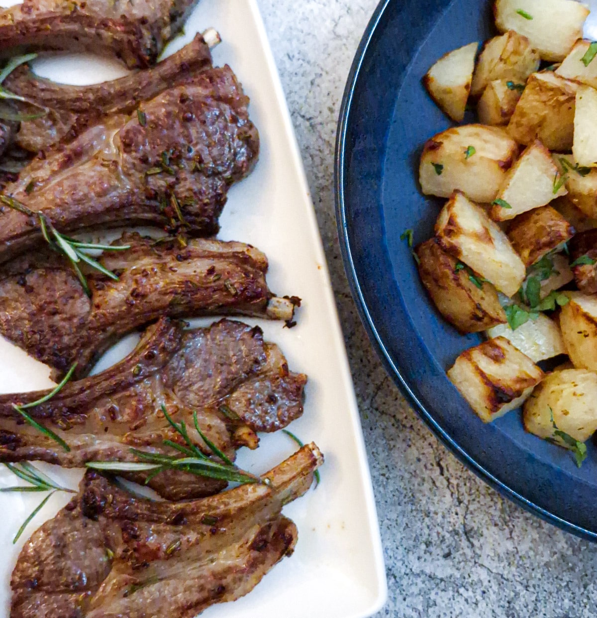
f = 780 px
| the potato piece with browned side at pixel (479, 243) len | 4.0 cm |
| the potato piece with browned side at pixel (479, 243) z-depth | 27.8 cm |
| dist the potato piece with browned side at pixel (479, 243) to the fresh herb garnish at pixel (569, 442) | 8.3 cm |
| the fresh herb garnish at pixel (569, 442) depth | 29.2 cm |
